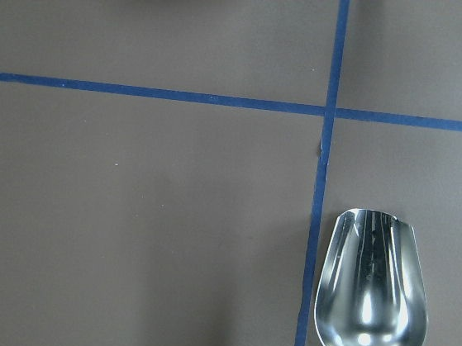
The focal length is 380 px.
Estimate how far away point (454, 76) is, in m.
0.38
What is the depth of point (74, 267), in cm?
40.5
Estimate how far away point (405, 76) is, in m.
0.39
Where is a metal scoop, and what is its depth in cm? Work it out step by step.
Location: (370, 305)
Edges: (315, 302), (426, 302)
Span in pixels = 426 − 315 = 111 px
True span ≈ 10.1 cm
Depth = focal length × true span / span in pixels = 380 × 10.1 / 111 = 34.6 cm
